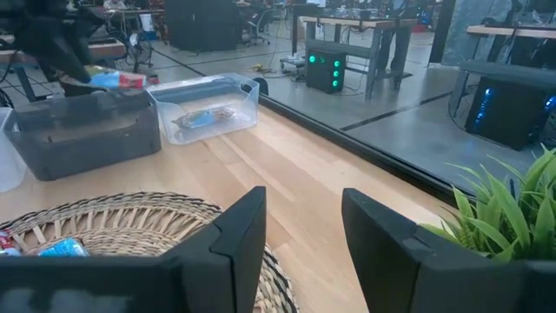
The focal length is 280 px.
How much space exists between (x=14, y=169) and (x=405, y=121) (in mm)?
2878

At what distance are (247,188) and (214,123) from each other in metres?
0.188

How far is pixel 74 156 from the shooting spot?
1.304ft

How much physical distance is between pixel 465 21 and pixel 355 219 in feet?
14.433

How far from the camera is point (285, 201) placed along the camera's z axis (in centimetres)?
35.1

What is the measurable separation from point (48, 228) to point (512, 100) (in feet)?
9.486

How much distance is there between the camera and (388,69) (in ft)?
11.889

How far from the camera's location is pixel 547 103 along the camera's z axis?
205.3 cm

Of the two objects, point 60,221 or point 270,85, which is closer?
point 60,221

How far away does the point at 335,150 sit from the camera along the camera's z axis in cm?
47.5

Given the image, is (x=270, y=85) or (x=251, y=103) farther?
(x=270, y=85)

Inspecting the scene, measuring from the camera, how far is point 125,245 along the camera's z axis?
0.274 metres

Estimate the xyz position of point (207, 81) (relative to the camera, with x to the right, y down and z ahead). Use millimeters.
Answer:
(-184, -190, 730)

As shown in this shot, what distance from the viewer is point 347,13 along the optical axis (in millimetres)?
3350

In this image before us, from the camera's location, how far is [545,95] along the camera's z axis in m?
2.017

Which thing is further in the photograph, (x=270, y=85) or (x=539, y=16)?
(x=270, y=85)

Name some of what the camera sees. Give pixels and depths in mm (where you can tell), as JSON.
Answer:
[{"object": "potted plant", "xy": [503, 216], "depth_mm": 136}, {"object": "clear bin", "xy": [208, 109]}]

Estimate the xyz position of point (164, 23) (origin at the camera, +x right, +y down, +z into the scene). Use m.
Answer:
(-1.916, -2.211, 4.710)
